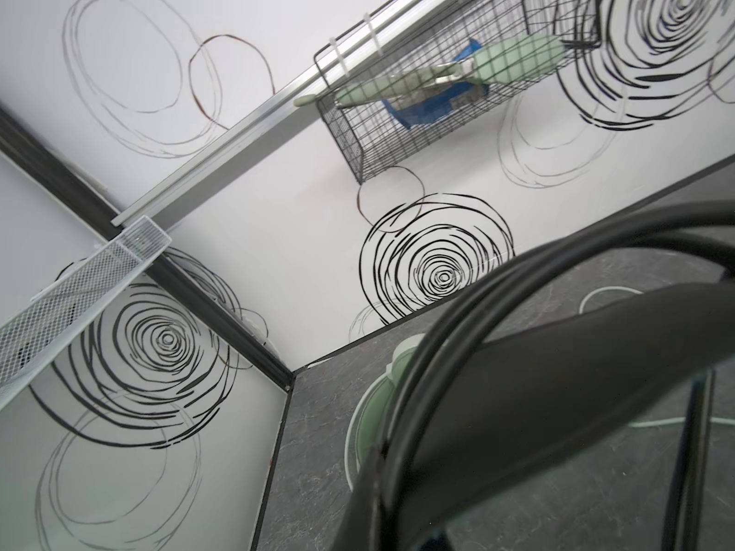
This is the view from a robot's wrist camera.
[request] Length of the straight line joining the surface at (x=96, y=346) and the surface at (x=39, y=388)? I need it in cm. Just the number.
[reply] 7.6
[request] Where along the depth axis is the surface at (x=213, y=258), counting from the camera? I need it in cm. Just the number.
[reply] 63.2
[request] How far off is the surface at (x=304, y=363) from the surface at (x=213, y=258)? I need it in cm. Just the number.
[reply] 30.2
[request] Which object lies further away from the lens, the surface at (x=304, y=363) or the surface at (x=320, y=32)?
[reply] surface at (x=304, y=363)
